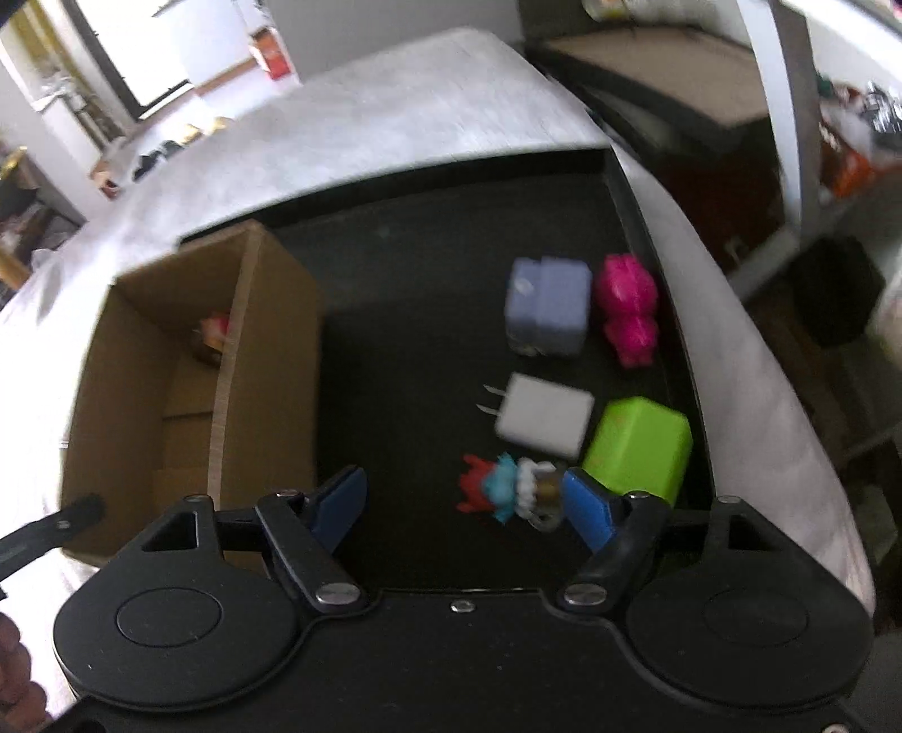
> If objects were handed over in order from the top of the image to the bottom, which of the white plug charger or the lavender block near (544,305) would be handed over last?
The white plug charger
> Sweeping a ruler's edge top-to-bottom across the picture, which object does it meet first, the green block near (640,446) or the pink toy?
The pink toy
